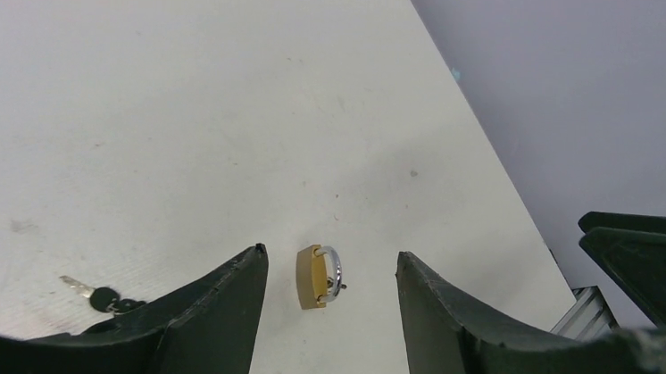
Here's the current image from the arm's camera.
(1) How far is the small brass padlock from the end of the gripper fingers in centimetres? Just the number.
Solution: 27.2
